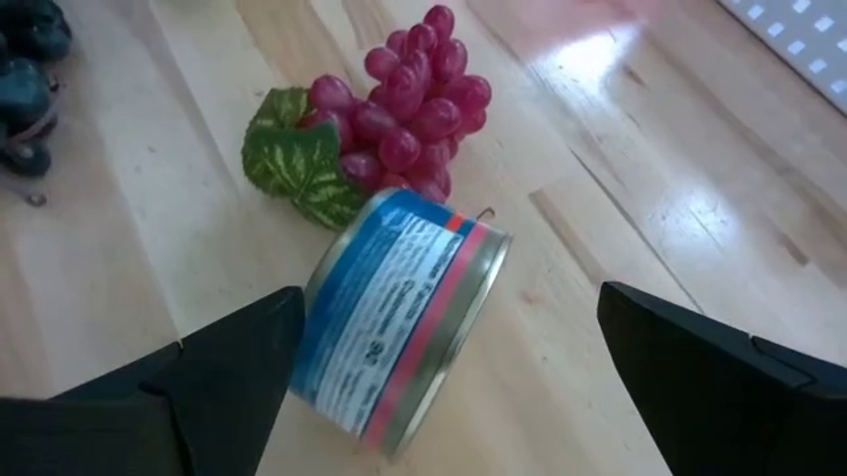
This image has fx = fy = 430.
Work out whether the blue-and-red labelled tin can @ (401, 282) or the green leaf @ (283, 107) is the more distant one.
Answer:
The green leaf.
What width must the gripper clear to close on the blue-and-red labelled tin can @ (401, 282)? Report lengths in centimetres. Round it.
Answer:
About 4 cm.
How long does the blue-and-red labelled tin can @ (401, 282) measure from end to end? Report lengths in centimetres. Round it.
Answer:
I'd guess 7 cm.
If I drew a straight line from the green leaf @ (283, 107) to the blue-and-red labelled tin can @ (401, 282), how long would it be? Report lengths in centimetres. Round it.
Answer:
approx 11 cm
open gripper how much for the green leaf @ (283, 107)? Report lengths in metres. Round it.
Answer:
I'd estimate 0.02 m.
